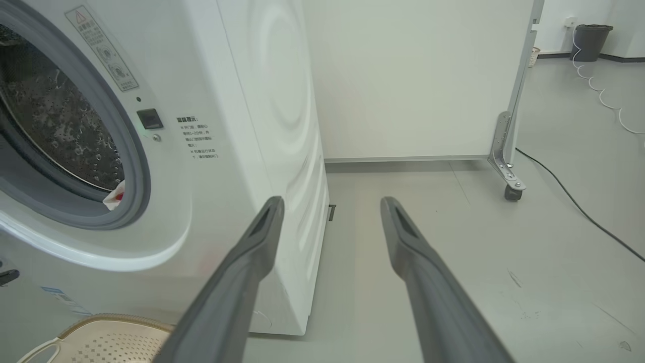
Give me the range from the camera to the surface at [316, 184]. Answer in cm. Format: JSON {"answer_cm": 60.9}
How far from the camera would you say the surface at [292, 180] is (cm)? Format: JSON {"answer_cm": 40.7}
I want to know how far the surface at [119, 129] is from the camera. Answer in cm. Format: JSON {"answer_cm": 25.5}
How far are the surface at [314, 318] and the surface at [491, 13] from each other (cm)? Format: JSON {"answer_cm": 82.9}
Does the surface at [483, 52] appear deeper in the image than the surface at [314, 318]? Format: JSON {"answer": true}
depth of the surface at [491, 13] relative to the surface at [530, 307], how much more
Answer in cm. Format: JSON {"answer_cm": 11.6}
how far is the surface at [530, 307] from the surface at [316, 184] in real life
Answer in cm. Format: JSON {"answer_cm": 51.1}
